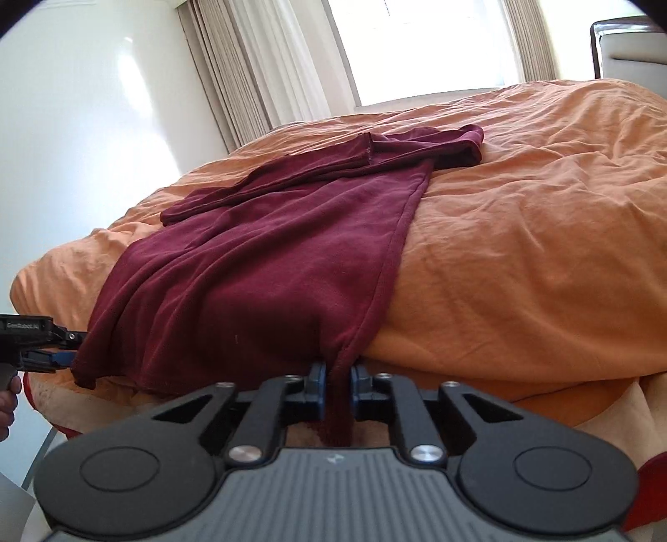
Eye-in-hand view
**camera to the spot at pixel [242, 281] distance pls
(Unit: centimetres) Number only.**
19.5

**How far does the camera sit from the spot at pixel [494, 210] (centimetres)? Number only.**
18.4

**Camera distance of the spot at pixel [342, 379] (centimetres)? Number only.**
12.9

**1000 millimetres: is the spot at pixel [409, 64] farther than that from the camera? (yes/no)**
Yes

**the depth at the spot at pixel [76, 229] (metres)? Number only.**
1.258

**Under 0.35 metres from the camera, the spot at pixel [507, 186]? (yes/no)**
Yes

